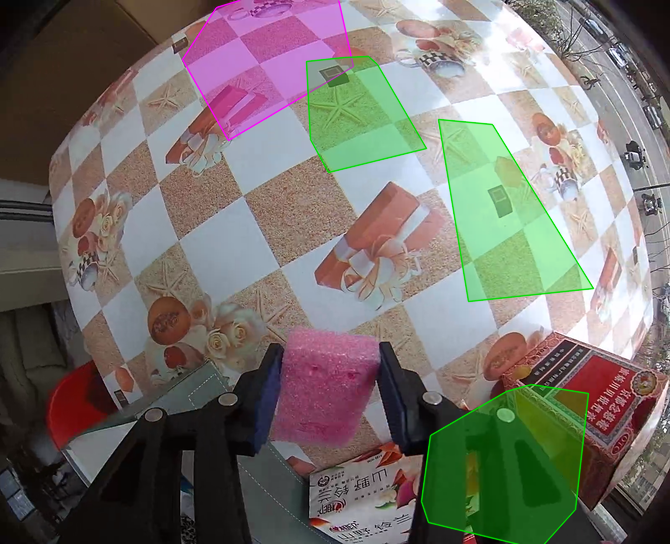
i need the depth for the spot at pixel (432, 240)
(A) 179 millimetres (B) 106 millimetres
(A)
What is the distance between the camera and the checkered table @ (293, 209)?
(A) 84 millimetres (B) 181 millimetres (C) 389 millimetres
(B)
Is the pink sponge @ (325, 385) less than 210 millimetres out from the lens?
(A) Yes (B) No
(A)
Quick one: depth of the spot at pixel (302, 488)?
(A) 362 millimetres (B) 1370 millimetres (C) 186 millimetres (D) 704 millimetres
(C)
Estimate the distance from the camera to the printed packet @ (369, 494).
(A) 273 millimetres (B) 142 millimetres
(B)
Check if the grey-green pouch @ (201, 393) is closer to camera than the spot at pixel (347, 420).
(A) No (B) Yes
(A)
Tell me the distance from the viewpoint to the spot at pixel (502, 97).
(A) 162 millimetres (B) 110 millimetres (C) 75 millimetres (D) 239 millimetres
(A)
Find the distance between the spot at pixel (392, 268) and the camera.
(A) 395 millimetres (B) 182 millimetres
(B)
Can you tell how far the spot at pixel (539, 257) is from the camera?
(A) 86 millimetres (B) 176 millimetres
(B)
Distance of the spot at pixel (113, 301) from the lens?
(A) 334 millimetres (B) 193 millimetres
(B)
